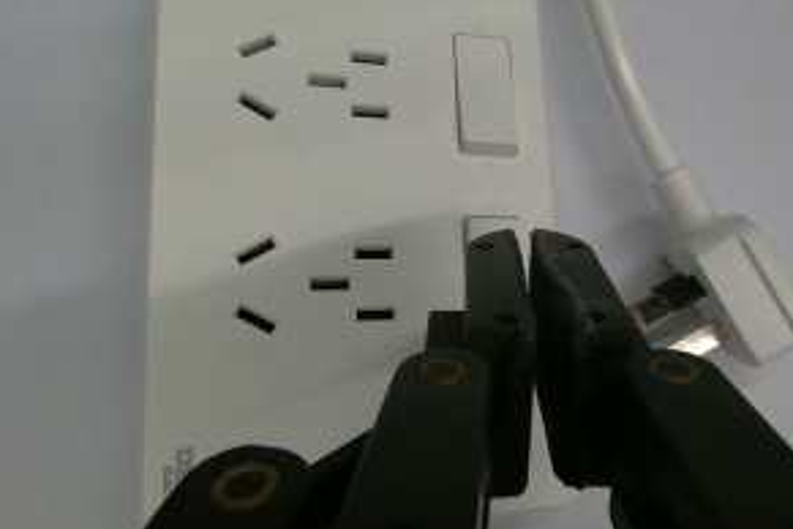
[request] If the image were rotated by 180 degrees, would the power strip at (x=352, y=118) lie to the right or left of the switch at (x=489, y=118)?
[reply] right
[request] In a horizontally flipped copy of this photo, which side of the power strip at (x=352, y=118) would the switch at (x=489, y=118) be on: left or right?
[reply] left
